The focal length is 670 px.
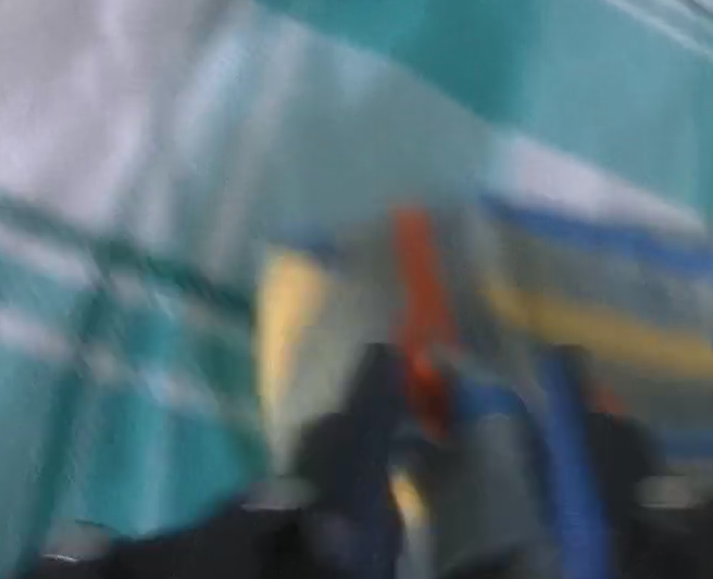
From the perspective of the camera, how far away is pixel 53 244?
0.130 m

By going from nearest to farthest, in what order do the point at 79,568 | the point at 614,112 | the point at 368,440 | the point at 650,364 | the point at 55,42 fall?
the point at 79,568 → the point at 368,440 → the point at 55,42 → the point at 650,364 → the point at 614,112

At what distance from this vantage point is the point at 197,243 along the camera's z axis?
14.2 centimetres

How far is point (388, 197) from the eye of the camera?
0.538 feet

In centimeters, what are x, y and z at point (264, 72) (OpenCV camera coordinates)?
(-2.4, -5.3, 15.8)

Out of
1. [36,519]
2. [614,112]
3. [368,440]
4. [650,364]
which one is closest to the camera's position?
[368,440]

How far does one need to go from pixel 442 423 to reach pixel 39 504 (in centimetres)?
8.2

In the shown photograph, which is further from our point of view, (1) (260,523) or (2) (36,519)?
(2) (36,519)

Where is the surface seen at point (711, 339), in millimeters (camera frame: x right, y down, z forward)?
(111, 19, 191)

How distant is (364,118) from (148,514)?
0.108 metres

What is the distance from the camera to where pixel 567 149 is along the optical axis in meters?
0.193

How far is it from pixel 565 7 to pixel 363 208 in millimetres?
114

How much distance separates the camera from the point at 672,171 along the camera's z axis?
0.203 meters

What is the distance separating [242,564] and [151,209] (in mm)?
88

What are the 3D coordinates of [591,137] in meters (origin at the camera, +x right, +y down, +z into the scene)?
(0.073, -0.047, 0.197)

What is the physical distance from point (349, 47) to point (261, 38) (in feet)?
0.081

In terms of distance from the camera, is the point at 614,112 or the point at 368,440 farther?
the point at 614,112

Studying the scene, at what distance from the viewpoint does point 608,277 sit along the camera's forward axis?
0.184 metres

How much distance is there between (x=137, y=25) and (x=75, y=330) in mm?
73

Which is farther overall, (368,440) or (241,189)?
(241,189)

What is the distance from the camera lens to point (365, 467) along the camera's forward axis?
0.089 m

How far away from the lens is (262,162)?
153 millimetres

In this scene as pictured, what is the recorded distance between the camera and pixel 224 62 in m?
0.154
